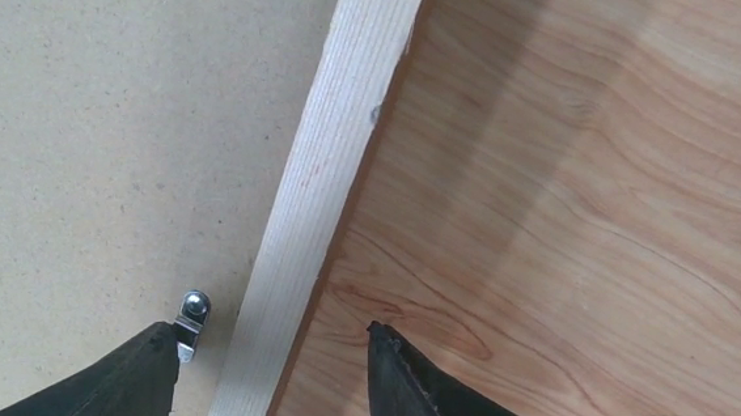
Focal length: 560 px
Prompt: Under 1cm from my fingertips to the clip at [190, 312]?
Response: no

